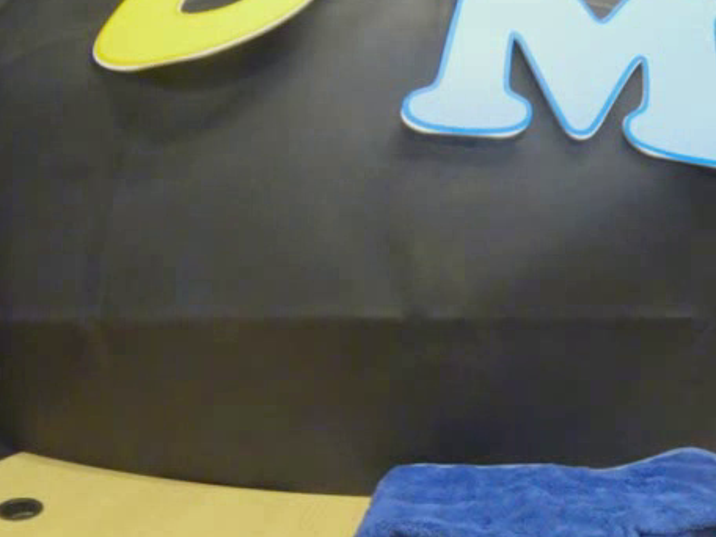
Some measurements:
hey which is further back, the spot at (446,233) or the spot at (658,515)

the spot at (446,233)

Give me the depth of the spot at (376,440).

approx. 0.457m

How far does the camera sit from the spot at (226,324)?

approx. 0.479m

